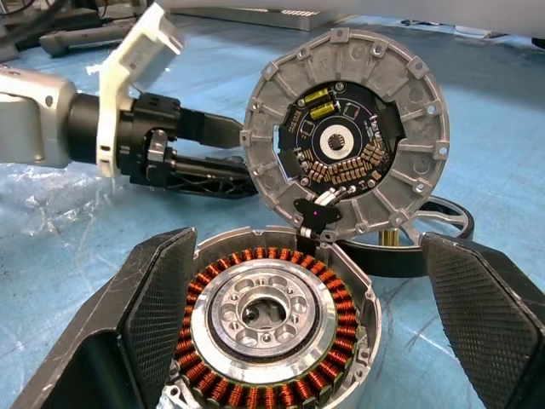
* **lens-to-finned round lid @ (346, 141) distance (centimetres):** 15.3
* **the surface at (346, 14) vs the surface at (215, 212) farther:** surface at (346, 14)
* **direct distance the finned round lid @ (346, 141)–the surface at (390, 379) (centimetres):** 10.5
